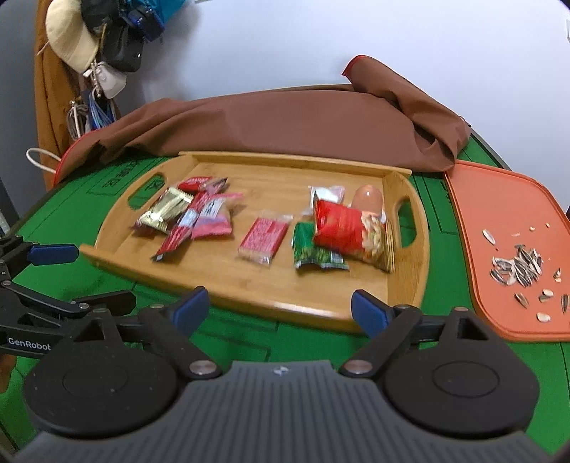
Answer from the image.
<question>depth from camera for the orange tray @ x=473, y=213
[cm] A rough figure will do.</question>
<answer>30 centimeters</answer>
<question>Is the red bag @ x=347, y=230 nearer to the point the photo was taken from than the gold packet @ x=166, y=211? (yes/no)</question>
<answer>yes</answer>
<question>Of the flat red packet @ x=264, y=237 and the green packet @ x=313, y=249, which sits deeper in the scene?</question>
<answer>the flat red packet</answer>
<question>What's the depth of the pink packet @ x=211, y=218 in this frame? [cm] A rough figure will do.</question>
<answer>27 centimeters</answer>
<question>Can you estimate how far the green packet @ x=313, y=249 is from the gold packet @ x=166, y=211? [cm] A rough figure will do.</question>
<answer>18 centimeters</answer>
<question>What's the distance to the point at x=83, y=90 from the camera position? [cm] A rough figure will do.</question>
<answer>71 centimeters</answer>
